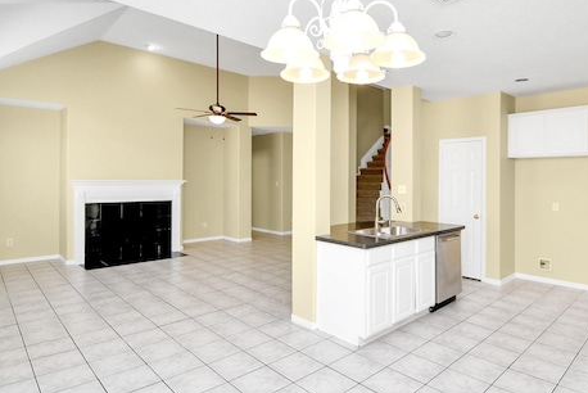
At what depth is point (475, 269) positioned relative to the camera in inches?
212

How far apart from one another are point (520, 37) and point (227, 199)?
6.58m

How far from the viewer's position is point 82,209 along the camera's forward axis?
20.4ft

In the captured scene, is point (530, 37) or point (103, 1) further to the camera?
point (103, 1)

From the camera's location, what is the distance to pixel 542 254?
5.21 metres

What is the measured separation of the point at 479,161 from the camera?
5.28 m

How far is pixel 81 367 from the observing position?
119 inches

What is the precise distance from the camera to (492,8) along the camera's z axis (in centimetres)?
262

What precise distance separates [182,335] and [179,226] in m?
4.00

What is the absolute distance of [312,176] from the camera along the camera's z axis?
3603mm

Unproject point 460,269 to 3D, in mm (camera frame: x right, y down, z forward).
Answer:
(1932, 827, 4423)

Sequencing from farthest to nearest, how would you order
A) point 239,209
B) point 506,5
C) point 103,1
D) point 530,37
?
point 239,209 > point 103,1 > point 530,37 > point 506,5

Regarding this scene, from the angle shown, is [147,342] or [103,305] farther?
[103,305]

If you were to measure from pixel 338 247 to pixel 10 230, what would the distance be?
5.55 metres

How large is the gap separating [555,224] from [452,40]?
3.31m

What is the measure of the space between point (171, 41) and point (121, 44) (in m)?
0.99

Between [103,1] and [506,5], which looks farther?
[103,1]

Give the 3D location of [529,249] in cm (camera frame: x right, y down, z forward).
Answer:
(332, 74, 532)

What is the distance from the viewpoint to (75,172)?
614cm

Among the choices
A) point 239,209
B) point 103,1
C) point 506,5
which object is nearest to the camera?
point 506,5

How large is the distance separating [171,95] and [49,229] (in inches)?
119

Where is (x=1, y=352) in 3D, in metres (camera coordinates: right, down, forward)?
(-2.35, 1.24, 3.27)

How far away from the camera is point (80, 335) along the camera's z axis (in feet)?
11.8
